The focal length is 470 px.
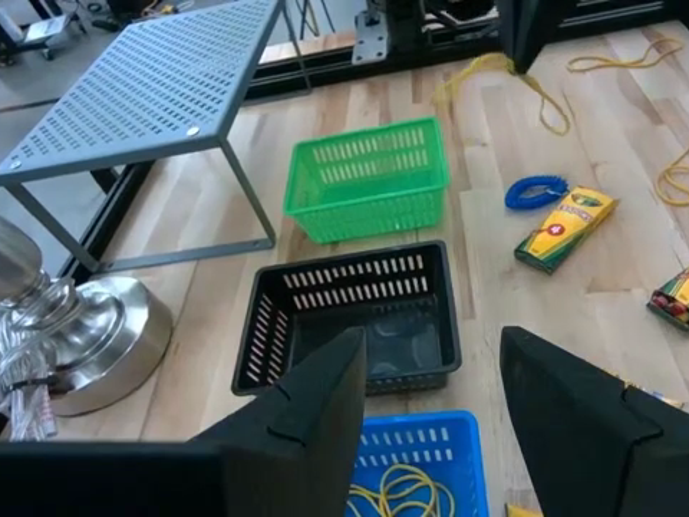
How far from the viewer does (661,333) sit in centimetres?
31.0

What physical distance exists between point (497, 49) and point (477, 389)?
509 mm

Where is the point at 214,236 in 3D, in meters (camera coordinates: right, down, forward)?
(-0.139, -0.024, 0.521)

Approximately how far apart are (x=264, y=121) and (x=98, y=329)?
375 millimetres

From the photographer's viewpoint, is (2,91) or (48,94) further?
(2,91)

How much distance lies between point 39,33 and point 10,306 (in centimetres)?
467.0

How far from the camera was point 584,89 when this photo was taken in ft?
1.724

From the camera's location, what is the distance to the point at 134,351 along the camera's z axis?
1.321ft

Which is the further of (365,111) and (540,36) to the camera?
(365,111)

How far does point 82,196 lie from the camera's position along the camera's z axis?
0.653m

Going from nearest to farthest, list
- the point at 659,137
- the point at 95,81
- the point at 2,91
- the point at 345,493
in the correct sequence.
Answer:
the point at 345,493, the point at 659,137, the point at 95,81, the point at 2,91

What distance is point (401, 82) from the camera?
2.114 feet

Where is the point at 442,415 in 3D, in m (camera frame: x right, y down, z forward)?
(0.056, 0.090, 0.259)

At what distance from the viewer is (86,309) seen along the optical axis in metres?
0.408

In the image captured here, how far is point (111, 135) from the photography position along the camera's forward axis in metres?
0.435

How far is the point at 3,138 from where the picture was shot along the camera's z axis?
3.248 m

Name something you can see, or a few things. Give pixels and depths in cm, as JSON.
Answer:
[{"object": "blue tray", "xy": [411, 481], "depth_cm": 29.0}]

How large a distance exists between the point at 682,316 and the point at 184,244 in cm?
47.0
